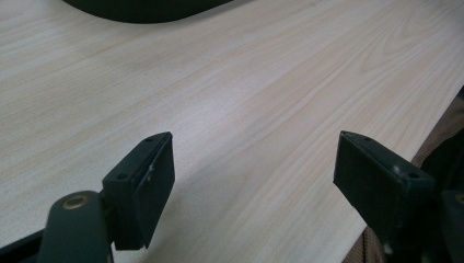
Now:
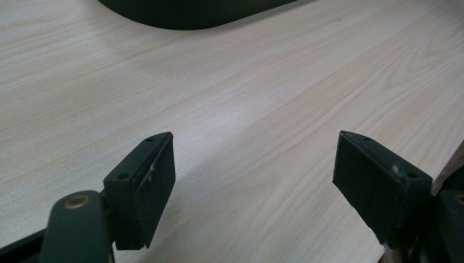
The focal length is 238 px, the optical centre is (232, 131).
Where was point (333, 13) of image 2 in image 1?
out of view
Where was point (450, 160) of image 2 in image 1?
[426, 140]
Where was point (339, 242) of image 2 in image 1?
[315, 229]
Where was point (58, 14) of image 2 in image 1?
[12, 12]
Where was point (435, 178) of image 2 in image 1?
[410, 159]
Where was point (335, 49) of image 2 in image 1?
[309, 35]
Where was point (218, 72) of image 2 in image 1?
[187, 65]
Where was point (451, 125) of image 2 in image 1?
[427, 105]
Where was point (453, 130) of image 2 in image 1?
[429, 111]
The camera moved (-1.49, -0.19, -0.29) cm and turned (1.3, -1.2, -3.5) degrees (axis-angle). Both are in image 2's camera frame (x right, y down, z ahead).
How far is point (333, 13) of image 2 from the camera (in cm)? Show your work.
Match in image 1: out of view, so can't triangulate
Depth ≈ 23.0 cm
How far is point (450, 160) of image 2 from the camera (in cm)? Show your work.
Match in image 1: (426, 140)
Lens distortion: small
Without the rotation = (426, 140) rotated by (-1.3, 1.2, 3.5) degrees = (434, 158)
Shift in x = 434 - 450 = -16 px
Pixels from centre = 434 - 232 = 202 px
Depth = (focal length · move right - pixels from centre · move ahead) / shift = (238 · (-1.49) - 202 · (-0.29)) / (-16) = (-354.62 - (-58.58)) / (-16) = -296.04 / (-16) = 18.5 cm
